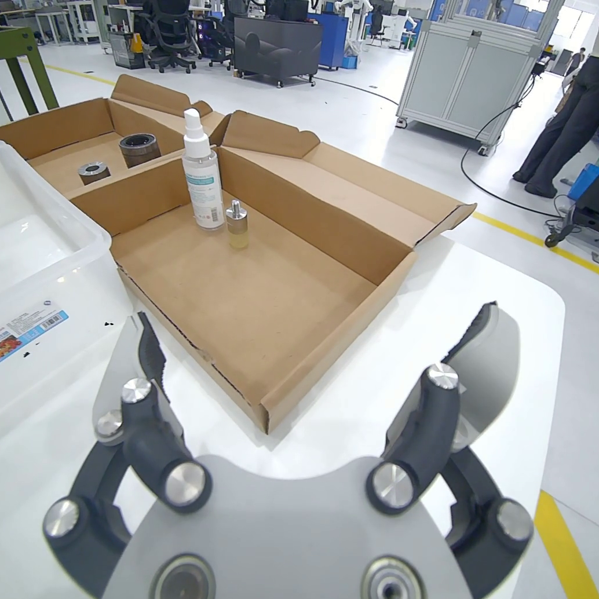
**If the camera pans left, will the cylinder near column 141, row 149 drift toward the middle of the frame?**
Yes.

**Would turning the camera left reduce the error in centring the cylinder near column 141, row 149?**
Yes.

